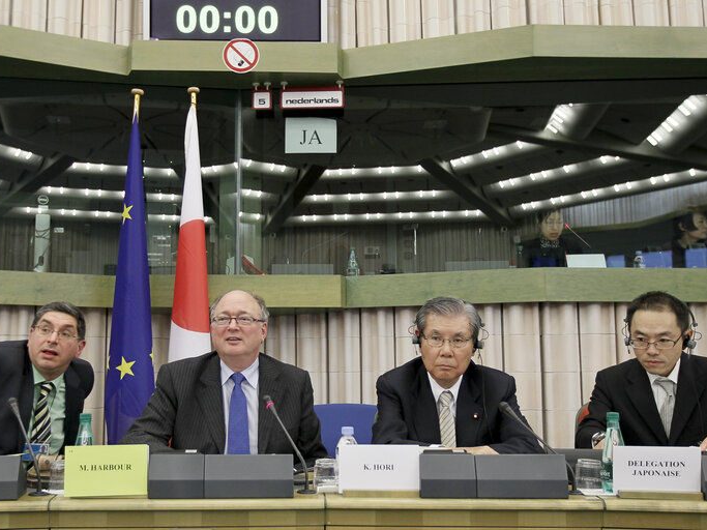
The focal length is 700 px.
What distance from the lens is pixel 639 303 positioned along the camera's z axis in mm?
2666

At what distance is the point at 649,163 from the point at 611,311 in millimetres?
1006

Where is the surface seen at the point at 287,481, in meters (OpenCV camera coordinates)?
(-0.18, 0.58, 1.88)

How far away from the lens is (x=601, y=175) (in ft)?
14.7

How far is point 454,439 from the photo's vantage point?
104 inches

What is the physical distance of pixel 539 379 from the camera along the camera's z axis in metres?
4.33

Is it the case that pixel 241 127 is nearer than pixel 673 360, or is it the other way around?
pixel 673 360

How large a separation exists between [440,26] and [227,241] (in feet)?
6.54

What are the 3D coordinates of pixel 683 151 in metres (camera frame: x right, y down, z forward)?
(2.14, -0.73, 4.50)

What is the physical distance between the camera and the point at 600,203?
14.6 ft

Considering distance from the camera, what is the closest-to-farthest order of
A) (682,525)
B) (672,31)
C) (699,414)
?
1. (682,525)
2. (699,414)
3. (672,31)

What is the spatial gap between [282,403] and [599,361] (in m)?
2.41

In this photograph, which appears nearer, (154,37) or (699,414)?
(699,414)

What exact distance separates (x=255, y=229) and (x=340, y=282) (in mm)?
678

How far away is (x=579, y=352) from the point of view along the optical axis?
14.2 feet

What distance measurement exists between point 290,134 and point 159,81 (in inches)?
35.9

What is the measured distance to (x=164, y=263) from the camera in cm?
451

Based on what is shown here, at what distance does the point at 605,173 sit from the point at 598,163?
0.26 feet

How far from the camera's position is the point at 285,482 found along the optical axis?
6.17ft

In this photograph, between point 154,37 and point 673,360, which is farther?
point 154,37

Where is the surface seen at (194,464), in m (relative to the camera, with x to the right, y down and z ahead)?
(-0.43, 0.54, 1.89)

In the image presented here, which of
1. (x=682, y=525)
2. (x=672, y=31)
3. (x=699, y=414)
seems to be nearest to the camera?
(x=682, y=525)

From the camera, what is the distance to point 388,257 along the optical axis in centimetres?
461
